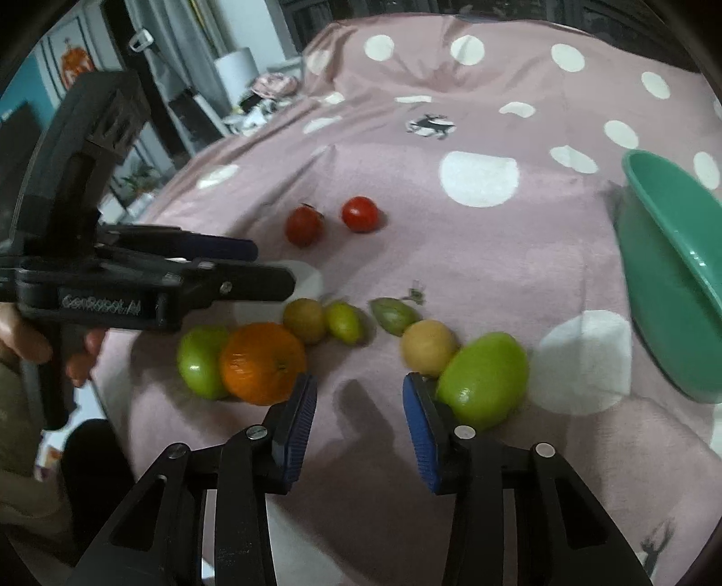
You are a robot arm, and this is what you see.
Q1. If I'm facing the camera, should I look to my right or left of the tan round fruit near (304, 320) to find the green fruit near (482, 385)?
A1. left

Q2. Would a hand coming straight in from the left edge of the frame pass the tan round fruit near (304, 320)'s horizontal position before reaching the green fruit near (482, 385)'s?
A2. yes

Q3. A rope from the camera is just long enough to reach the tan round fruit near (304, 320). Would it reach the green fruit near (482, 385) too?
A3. yes

